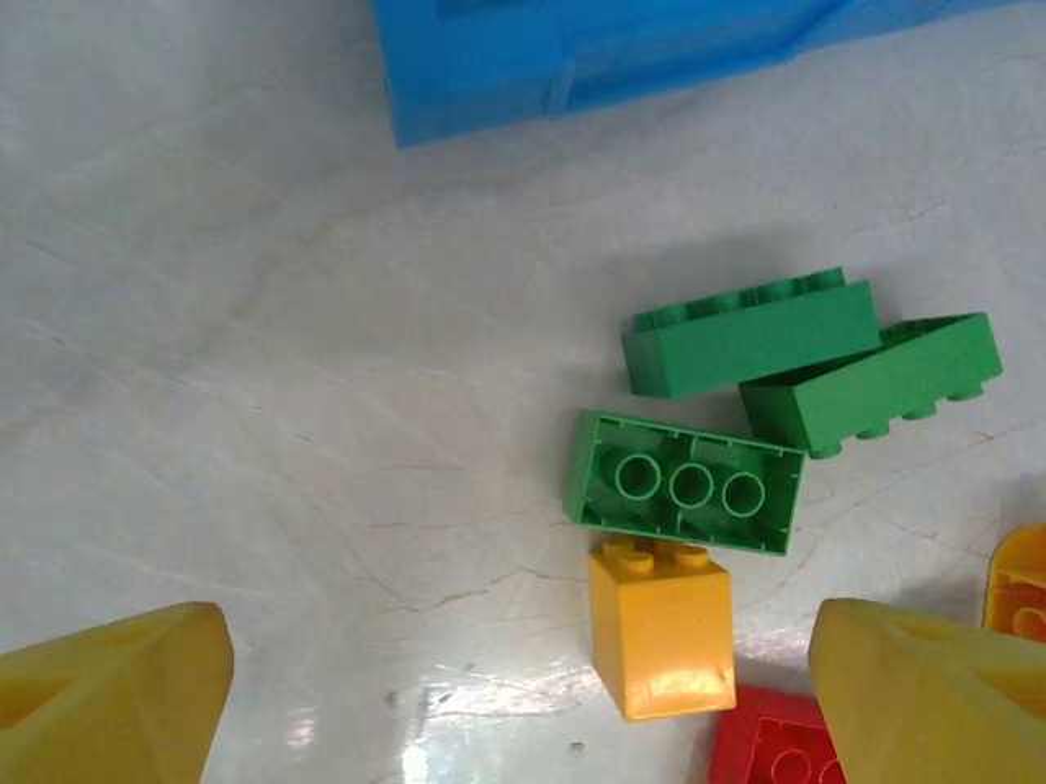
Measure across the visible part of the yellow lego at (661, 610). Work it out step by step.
True span ≈ 4.7 cm
Endpoints: (658, 540), (666, 718)
Apparent span = √((666 − 658)² + (718 − 540)²) = 178 px
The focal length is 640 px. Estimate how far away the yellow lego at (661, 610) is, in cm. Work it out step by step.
Distance from the camera = focal length × true span ÷ apparent span = 640 × 4.7 ÷ 178 = 16.9 cm
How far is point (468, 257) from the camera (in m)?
0.192
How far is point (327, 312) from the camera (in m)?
0.187
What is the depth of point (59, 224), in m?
0.176
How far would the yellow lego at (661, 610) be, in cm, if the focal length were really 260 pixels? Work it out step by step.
Distance from the camera = focal length × true span ÷ apparent span = 260 × 4.7 ÷ 178 = 6.9 cm
